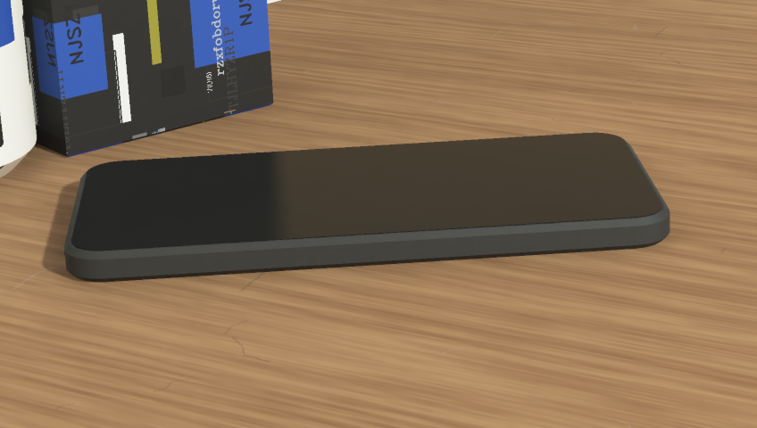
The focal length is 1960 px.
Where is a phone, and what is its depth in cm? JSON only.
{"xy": [361, 207], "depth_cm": 49.6}
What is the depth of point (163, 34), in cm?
58.1
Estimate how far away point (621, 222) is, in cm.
48.1
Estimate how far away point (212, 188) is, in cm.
51.5
